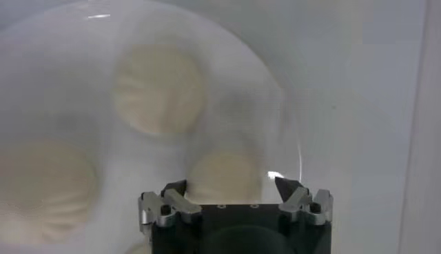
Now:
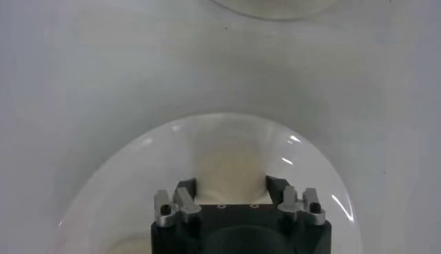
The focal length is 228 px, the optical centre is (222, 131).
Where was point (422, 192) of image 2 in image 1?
[368, 128]
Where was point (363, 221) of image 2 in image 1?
[308, 149]
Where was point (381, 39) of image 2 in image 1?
out of view
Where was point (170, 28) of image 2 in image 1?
out of view
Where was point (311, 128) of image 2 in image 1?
[258, 43]
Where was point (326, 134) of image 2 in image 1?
[275, 53]
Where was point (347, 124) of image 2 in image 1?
[298, 46]
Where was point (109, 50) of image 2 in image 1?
out of view
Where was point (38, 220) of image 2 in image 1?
out of view
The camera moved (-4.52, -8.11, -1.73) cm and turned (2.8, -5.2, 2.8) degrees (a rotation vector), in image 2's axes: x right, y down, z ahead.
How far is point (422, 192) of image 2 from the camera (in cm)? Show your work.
Same point in image 1: (368, 128)
Lens distortion: small
Without the rotation = (368, 128) rotated by (-2.8, 5.2, -2.8) degrees = (399, 131)
Parallax in y = 131 - 192 = -61 px
Pixels from centre = 131 - 131 = 0 px
Depth = (focal length * move down - pixels from centre * move ahead) / parallax = (228 * (-8.11) - 0 * (-1.73)) / (-61) = (-1849.08 - 0) / (-61) = -1849.08 / (-61) = 30.3 cm
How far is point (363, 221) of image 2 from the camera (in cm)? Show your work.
Same point in image 1: (308, 149)
Lens distortion: small
Without the rotation = (308, 149) rotated by (-2.8, 5.2, -2.8) degrees = (334, 156)
Parallax in y = 156 - 221 = -65 px
Pixels from centre = 156 - 131 = 25 px
Depth = (focal length * move down - pixels from centre * move ahead) / parallax = (228 * (-8.11) - 25 * (-1.73)) / (-65) = (-1849.08 - (-43.25)) / (-65) = -1805.83 / (-65) = 27.8 cm
